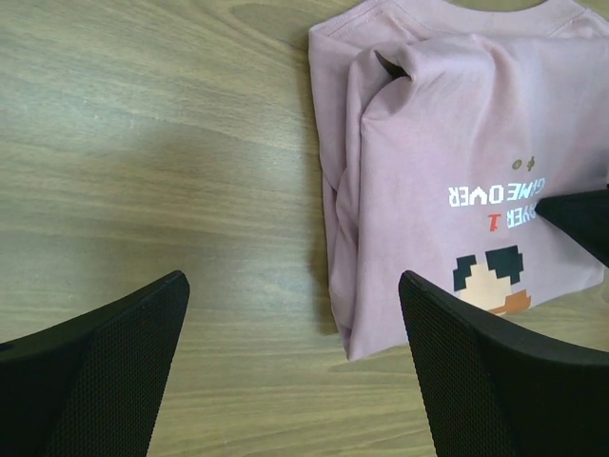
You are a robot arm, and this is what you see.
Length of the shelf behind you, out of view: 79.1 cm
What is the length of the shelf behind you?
79.1 cm

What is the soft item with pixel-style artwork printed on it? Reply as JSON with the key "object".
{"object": "t-shirt"}

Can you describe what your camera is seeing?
A partly folded pinkish-mauve t-shirt with a video-game-style print lies on a wooden surface, with dark gripper fingers at the bottom of the view and another dark object reaching in from the right.

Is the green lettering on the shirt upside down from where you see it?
The lettering that looks upside down is mostly white, with a red number, not green.

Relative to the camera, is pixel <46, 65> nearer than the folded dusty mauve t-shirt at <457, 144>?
yes

